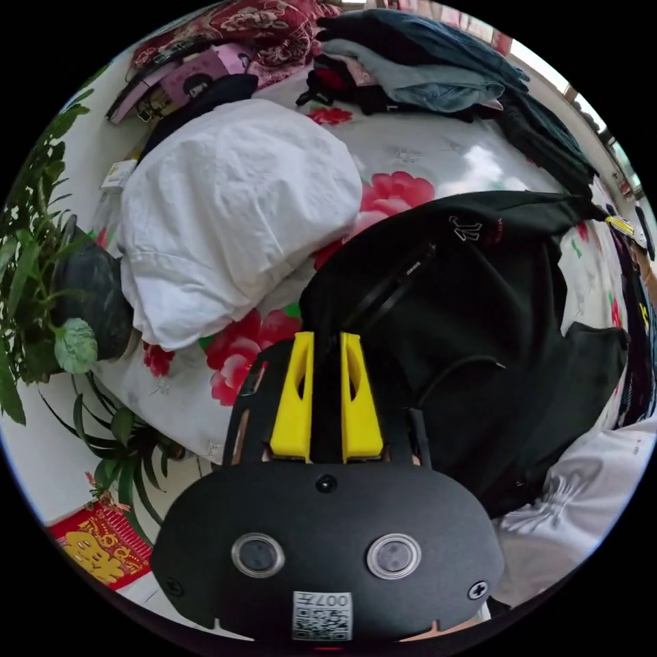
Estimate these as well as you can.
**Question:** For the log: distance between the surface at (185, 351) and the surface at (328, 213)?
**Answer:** 11.2 inches.

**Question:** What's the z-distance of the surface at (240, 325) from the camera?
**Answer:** 9.7 inches.

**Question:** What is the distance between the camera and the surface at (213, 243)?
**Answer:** 5.8 inches.

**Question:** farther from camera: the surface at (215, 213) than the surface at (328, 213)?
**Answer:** No.

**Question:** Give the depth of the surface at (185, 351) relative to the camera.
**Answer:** 9.9 inches.

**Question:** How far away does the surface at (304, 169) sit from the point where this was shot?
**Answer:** 5.4 inches.

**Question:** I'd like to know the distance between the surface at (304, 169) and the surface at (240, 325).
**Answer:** 8.0 inches.

